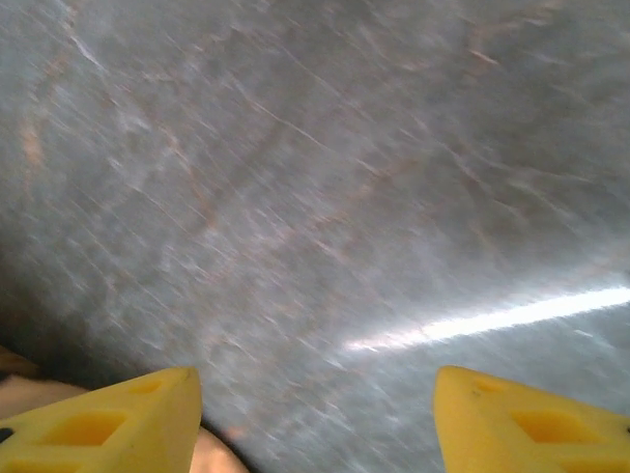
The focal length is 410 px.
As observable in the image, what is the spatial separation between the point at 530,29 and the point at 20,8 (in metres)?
0.185

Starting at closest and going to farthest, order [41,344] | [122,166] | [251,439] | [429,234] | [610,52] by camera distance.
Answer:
[610,52]
[429,234]
[122,166]
[251,439]
[41,344]

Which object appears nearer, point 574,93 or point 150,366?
point 574,93

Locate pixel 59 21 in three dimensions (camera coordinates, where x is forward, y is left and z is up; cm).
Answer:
(15.3, 9.8, 8.3)

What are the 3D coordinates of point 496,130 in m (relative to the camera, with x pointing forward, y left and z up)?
(0.108, -0.049, 0.029)

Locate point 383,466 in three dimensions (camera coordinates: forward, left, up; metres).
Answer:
(0.170, -0.029, -0.096)

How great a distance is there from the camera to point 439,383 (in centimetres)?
9.0

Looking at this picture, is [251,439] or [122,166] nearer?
[122,166]

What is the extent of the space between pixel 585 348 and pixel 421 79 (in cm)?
9.3

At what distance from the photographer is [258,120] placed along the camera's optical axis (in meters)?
0.135

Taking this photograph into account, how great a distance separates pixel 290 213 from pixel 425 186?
0.156ft

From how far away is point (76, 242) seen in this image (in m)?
0.198

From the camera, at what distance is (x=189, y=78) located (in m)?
0.140

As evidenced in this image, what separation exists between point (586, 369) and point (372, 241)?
2.97 inches

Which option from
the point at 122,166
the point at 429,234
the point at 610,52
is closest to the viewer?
the point at 610,52

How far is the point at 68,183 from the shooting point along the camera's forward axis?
18.4 cm

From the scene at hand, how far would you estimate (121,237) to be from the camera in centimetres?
18.3

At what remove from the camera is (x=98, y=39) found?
0.489 ft

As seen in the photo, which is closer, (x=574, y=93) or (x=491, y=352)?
(x=574, y=93)

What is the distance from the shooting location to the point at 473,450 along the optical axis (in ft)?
0.240

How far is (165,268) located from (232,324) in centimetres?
3.9

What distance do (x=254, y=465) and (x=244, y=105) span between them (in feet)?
0.575

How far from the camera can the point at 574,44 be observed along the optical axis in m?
0.095
